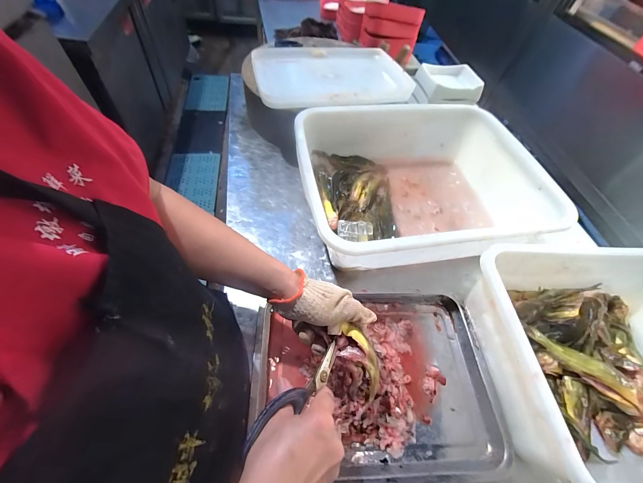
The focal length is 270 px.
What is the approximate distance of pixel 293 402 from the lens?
0.925 feet

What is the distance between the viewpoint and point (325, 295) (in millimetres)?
322

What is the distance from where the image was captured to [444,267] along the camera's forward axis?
0.537 meters

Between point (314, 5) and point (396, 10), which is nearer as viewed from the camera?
point (396, 10)

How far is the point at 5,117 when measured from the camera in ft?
0.499

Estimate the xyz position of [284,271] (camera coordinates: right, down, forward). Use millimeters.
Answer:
(-45, 36, 328)

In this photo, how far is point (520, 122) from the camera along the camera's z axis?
62.14 inches

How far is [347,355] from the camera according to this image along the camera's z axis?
0.335 m

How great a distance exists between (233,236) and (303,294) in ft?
0.368

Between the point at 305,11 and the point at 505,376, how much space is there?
57.53 inches

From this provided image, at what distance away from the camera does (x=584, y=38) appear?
43.07 inches

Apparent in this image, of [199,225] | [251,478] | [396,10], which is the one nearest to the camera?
[251,478]

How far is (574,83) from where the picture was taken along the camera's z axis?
122.2 cm

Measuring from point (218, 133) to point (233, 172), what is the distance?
1451 millimetres

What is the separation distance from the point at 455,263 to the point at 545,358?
7.85 inches

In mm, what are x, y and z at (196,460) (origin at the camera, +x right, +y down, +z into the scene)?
(-98, 172, 215)

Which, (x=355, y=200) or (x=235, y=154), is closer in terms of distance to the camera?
(x=355, y=200)

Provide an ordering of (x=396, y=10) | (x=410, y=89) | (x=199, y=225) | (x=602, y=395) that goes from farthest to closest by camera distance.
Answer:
(x=396, y=10)
(x=410, y=89)
(x=602, y=395)
(x=199, y=225)

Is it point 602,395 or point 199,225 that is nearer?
point 199,225

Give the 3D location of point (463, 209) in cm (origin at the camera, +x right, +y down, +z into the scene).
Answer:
(31.2, -7.1, 60.1)

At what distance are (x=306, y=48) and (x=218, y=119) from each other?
4.462 feet

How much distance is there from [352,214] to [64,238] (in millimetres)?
453

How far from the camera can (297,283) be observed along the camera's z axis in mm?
324
